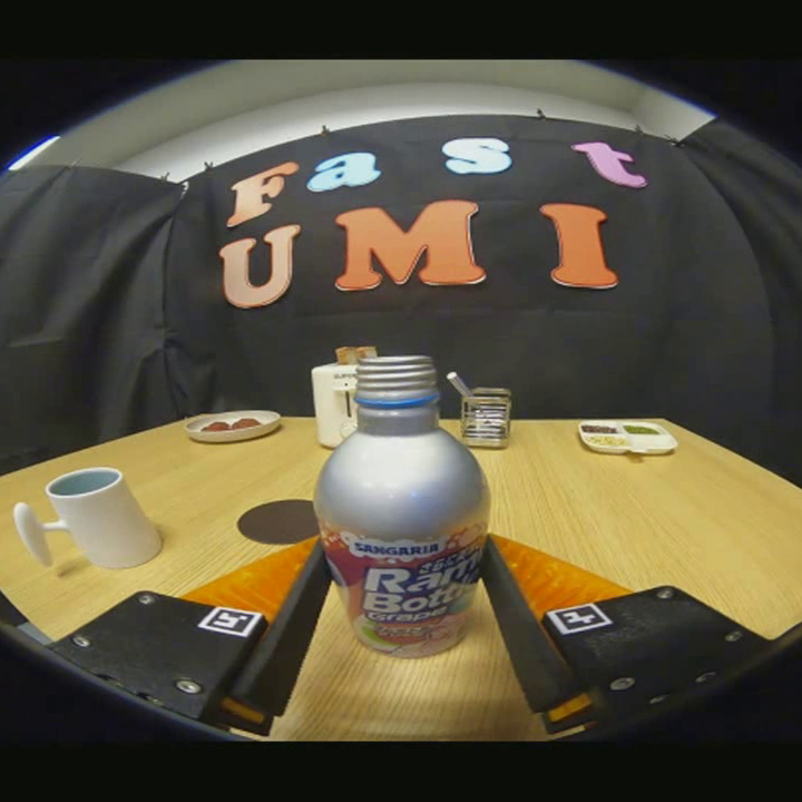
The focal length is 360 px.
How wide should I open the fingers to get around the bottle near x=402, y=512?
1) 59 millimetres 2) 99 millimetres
1
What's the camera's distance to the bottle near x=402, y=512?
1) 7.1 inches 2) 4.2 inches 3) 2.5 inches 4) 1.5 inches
2
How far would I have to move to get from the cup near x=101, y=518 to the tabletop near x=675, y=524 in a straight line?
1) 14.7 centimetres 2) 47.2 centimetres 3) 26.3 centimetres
2
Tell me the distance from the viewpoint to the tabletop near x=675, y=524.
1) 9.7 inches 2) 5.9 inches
1
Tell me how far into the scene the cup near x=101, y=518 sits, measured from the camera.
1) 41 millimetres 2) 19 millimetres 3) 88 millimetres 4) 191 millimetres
4
